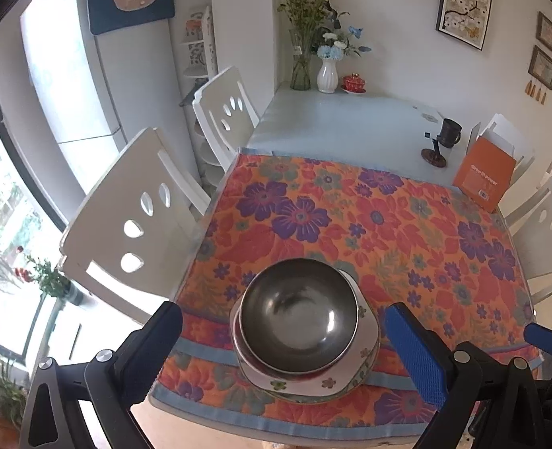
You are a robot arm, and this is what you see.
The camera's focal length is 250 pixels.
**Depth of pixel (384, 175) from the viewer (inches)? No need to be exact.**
22 inches

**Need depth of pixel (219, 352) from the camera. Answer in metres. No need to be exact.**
0.30 metres

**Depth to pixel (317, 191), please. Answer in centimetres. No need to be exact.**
50 centimetres

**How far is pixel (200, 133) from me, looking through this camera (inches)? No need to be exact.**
46 inches

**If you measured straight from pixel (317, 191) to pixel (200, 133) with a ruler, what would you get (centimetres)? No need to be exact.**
90 centimetres

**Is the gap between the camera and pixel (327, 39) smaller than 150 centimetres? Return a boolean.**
true

